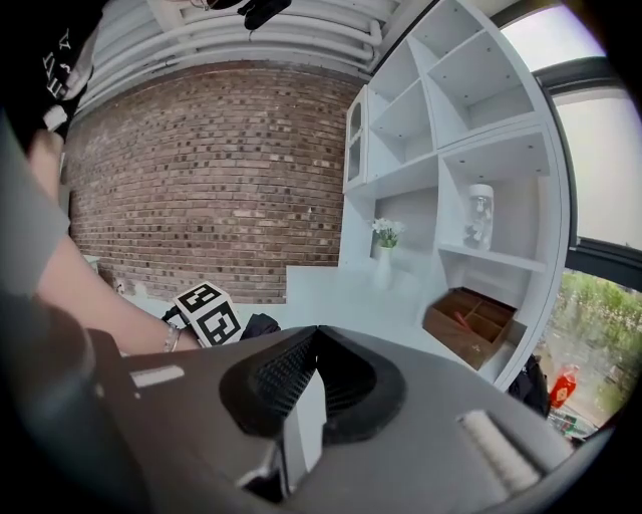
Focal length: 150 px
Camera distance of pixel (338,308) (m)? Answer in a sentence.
Pixel (338,308) sits about 0.481 m away.
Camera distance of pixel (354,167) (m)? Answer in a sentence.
Pixel (354,167) sits about 0.777 m away.
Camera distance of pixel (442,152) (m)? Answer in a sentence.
Pixel (442,152) sits about 0.273 m away.
